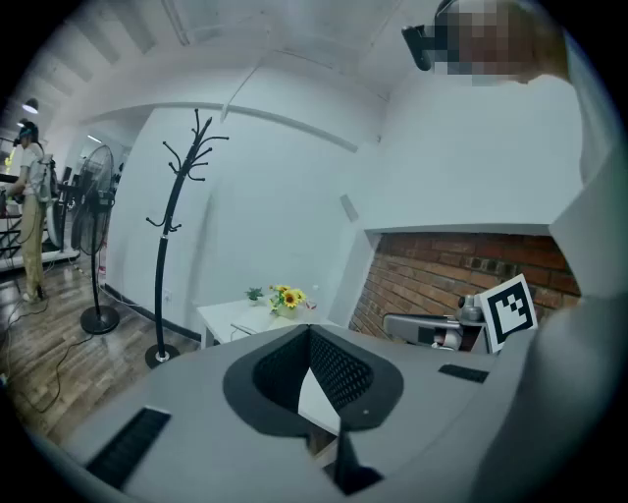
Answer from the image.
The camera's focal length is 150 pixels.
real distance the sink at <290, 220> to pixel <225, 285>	not found
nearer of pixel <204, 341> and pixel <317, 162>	pixel <204, 341>
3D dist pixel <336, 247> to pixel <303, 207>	42.8 centimetres
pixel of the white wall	<256, 217>
